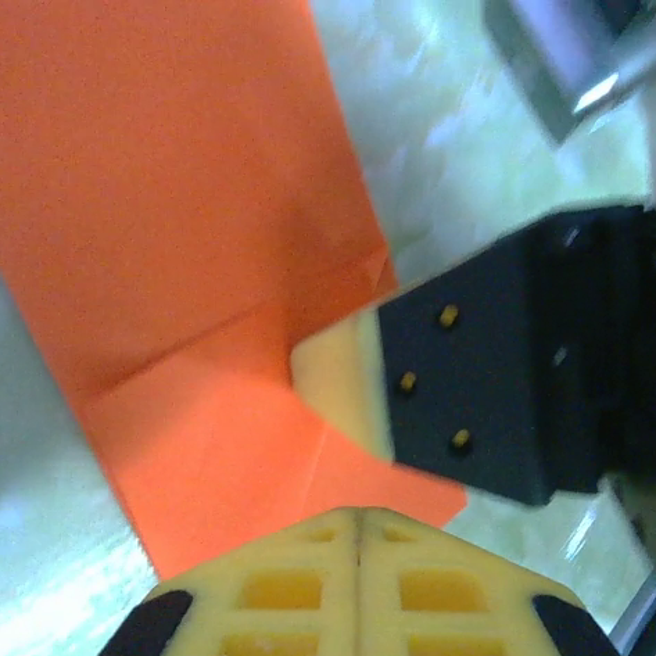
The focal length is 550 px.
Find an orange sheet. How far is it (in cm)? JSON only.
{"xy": [147, 156], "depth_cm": 12.6}
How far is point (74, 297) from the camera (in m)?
0.12
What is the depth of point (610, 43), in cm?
10.5
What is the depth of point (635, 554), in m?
0.27
